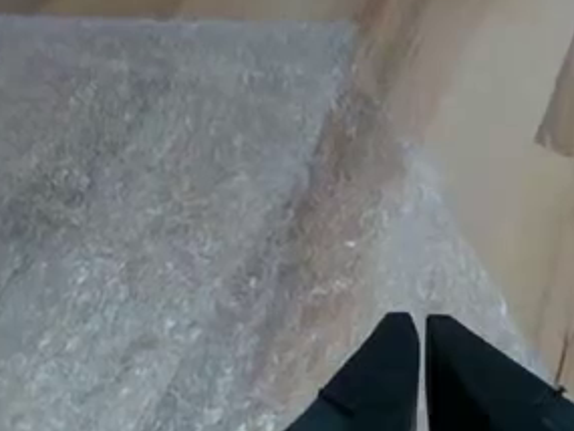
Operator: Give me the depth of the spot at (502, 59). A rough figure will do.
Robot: approximately 13 inches
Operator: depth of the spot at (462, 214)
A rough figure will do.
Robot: approximately 11 inches
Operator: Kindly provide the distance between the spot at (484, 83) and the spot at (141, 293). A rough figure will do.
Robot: approximately 7 inches
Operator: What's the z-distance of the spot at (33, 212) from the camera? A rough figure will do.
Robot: approximately 11 inches
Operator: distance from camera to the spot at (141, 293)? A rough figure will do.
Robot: approximately 10 inches
